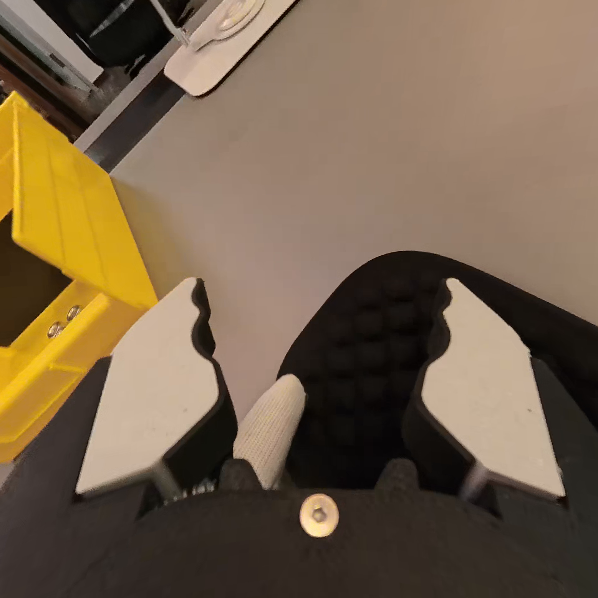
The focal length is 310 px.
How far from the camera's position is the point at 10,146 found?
0.356 meters

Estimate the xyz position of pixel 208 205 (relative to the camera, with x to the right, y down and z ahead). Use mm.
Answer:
(-78, -83, 284)

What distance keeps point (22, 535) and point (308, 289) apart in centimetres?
15.8

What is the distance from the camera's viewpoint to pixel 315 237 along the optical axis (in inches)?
8.25

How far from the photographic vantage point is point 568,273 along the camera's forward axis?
12.9cm

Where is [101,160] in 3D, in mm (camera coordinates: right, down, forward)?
(-263, -187, 443)

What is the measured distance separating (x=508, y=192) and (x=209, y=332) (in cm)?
16.4

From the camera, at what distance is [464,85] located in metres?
0.195

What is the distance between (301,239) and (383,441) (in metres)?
0.138

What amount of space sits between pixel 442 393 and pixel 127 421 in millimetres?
71

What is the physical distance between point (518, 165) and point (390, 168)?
7.3cm

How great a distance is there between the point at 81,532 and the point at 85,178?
360 millimetres

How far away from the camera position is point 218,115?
33.8 centimetres

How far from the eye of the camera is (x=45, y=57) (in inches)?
120.41

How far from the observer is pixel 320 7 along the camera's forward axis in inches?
12.58

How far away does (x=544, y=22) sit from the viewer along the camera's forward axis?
0.183 meters

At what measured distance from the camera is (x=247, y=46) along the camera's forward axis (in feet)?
1.156

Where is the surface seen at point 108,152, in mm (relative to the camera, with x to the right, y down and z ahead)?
(-255, -199, 443)
